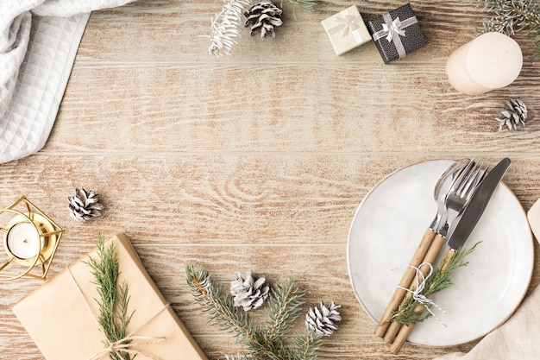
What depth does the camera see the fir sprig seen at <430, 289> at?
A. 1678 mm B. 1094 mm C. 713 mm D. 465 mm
C
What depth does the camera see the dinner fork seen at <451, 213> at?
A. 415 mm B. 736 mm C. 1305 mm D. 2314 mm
B
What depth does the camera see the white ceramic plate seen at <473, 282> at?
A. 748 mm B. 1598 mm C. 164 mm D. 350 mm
A
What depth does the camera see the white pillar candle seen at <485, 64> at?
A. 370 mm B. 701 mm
B
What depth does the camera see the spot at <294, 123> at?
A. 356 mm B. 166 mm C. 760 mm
C
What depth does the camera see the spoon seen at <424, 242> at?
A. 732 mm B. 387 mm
A
